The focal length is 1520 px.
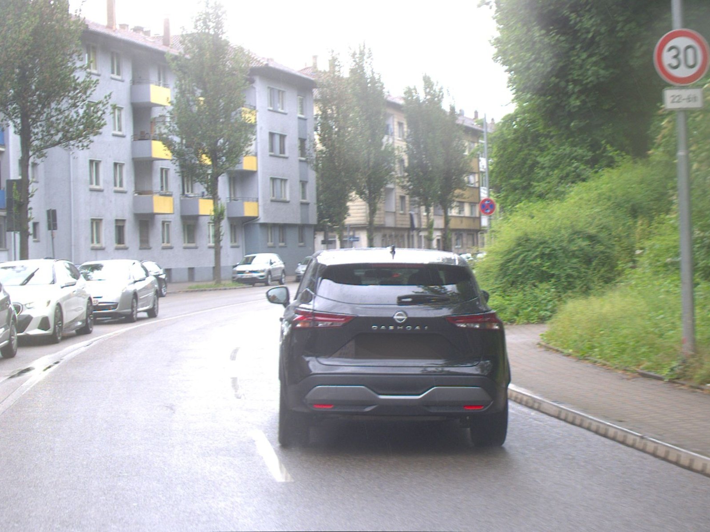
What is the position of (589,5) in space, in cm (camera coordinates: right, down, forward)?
(642, -710, 4184)

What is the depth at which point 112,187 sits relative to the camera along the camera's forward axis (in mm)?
71179

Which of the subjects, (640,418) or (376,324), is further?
(640,418)

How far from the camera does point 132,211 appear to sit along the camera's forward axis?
239 feet

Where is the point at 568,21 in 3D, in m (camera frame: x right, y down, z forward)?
(6.05, -6.89, 43.12)

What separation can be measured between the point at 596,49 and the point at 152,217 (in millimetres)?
36976

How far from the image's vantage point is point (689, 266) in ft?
81.6

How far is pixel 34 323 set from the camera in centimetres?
2618

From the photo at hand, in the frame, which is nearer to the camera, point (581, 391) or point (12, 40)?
point (581, 391)

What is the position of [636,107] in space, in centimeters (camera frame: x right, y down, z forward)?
(791, -441, 4285)

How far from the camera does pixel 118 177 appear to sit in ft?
235

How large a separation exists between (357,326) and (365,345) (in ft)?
0.50

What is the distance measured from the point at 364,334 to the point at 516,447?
4.83 ft

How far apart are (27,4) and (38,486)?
3848 centimetres

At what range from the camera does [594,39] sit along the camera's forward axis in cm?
4240

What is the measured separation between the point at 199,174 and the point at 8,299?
48425 millimetres

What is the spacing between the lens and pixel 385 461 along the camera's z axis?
11.2 m

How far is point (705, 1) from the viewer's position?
137 ft

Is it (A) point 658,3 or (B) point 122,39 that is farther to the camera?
(B) point 122,39

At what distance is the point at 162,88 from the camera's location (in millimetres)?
74329

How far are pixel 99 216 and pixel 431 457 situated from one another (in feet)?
195

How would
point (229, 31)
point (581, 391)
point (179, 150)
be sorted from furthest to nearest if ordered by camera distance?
1. point (179, 150)
2. point (229, 31)
3. point (581, 391)

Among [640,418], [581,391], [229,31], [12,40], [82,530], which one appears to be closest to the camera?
[82,530]
